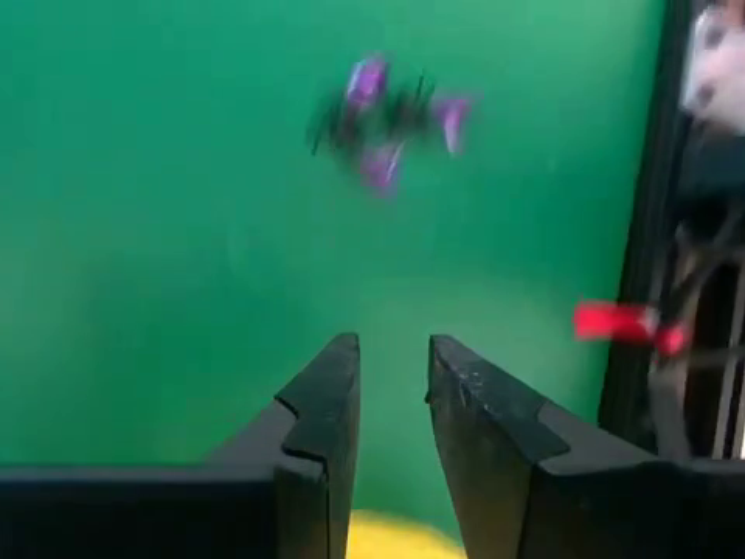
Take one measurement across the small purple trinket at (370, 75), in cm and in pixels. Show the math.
Actual size ≈ 2.6 cm
Edge pixels: (359, 109), (377, 56)
Size in the image = √((377 − 359)² + (109 − 56)²) = 56 px
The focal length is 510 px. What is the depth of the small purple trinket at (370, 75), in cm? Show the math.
Distance from the camera = focal length × actual size ÷ size in the image = 510 × 2.6 ÷ 56 = 23.7 cm
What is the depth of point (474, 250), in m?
0.236
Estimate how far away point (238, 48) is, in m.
0.209
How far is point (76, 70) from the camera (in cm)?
19.4
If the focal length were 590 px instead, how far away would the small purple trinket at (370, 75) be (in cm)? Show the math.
Distance from the camera = focal length × actual size ÷ size in the image = 590 × 2.6 ÷ 56 = 27.4 cm
